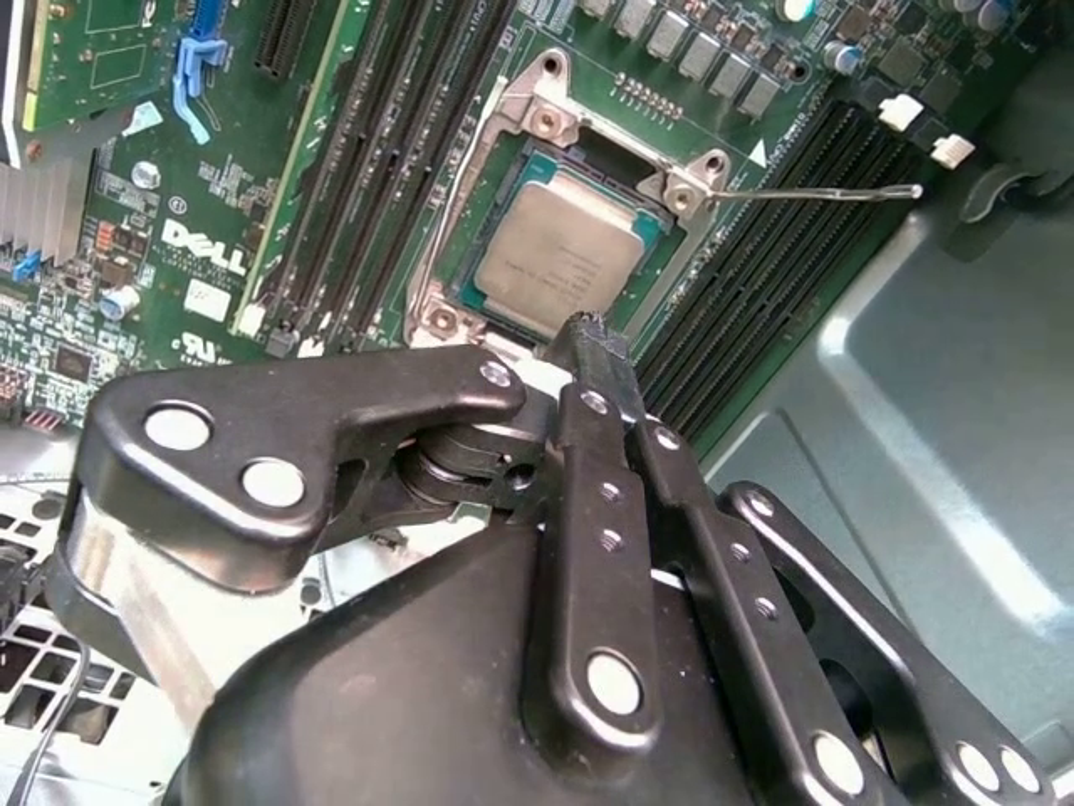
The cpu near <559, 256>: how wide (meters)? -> The real width of the cpu near <559, 256> is roughly 0.043 m.
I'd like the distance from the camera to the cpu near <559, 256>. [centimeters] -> The range from the camera to the cpu near <559, 256> is 20.4 cm.
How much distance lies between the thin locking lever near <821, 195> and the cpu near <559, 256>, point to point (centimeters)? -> distance from the thin locking lever near <821, 195> to the cpu near <559, 256> is roughly 8.2 cm
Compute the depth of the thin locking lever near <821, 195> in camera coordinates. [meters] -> The estimated depth of the thin locking lever near <821, 195> from the camera is 0.201 m.
